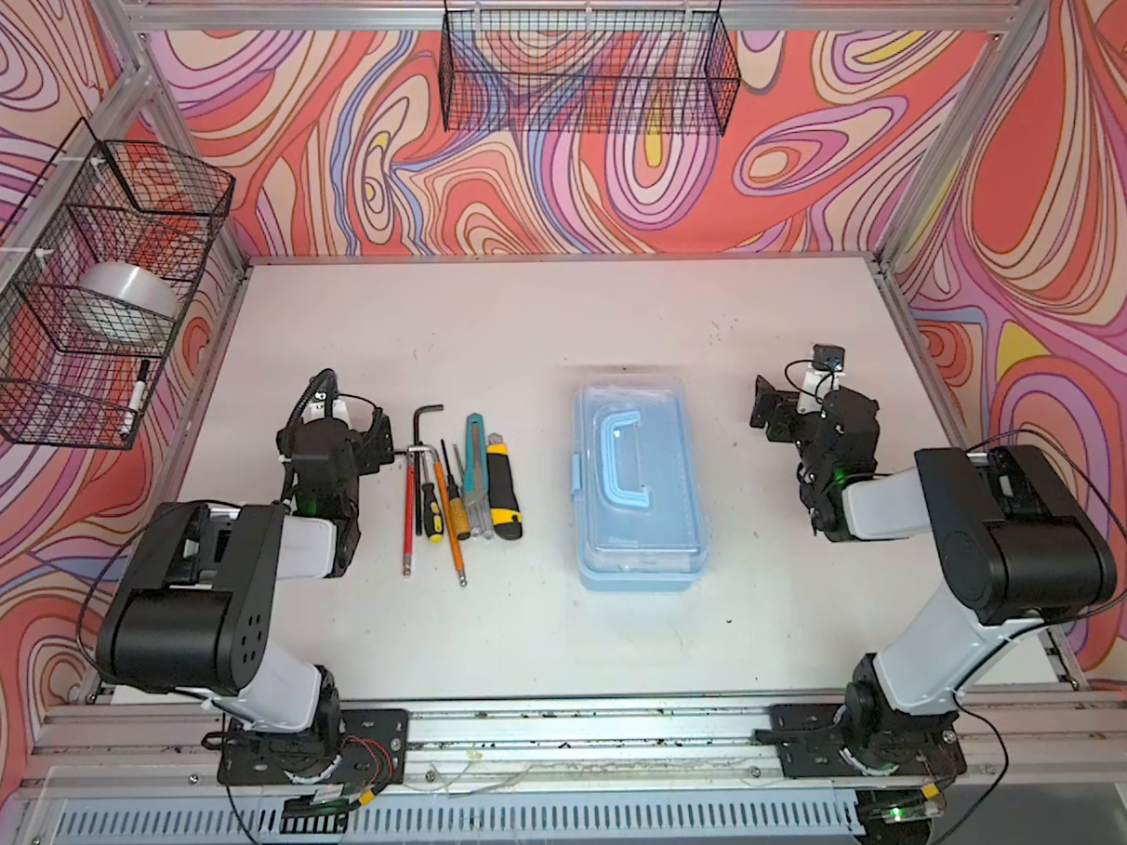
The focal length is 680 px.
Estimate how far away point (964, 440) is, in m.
1.053
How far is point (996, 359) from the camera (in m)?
0.992
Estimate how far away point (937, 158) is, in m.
1.104
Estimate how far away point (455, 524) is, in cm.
89.7
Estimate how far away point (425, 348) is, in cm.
111.3
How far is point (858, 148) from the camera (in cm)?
112.8
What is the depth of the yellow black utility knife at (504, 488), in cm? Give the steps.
True size ≈ 14.9 cm
Edges: (504, 436), (504, 540)
Apparent size = 540 − 436 = 104 px
Distance = focal length × true size / apparent size = 680 × 14.9 / 104 = 97.4 cm
